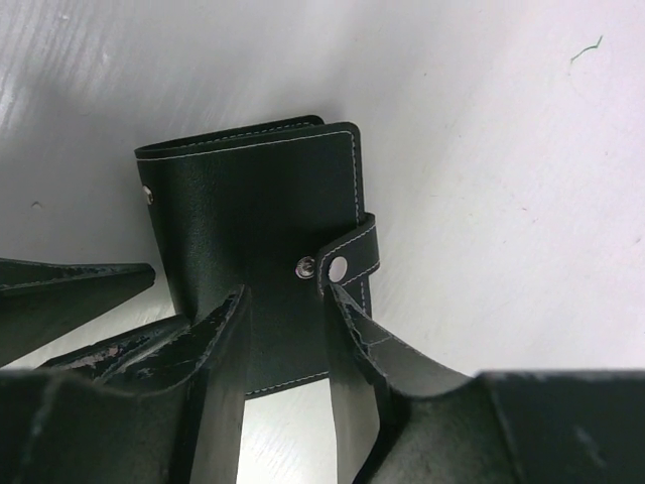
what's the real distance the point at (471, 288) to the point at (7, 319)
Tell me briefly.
Taking depth into account, the point at (471, 288) and the point at (7, 319) are 19.0 centimeters apart.
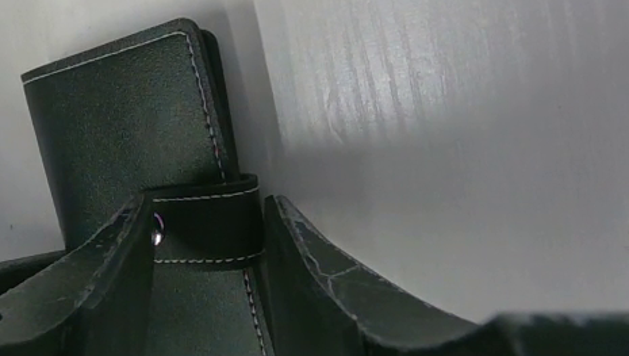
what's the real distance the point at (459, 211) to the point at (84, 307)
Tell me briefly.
Taking depth into account, the point at (459, 211) and the point at (84, 307) are 8.9 centimeters apart.
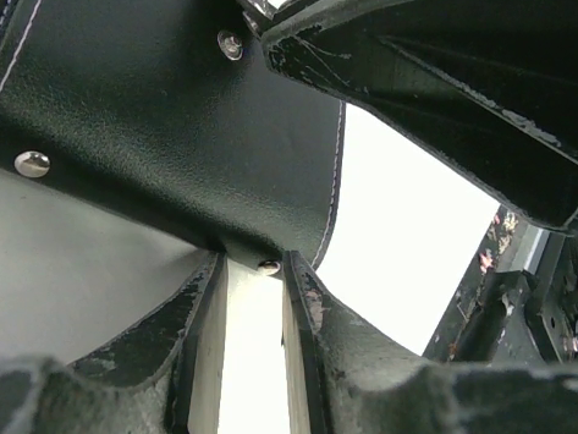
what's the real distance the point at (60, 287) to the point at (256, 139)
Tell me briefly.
Taking depth into account, the point at (60, 287) and the point at (256, 139) are 6.5 centimeters apart.
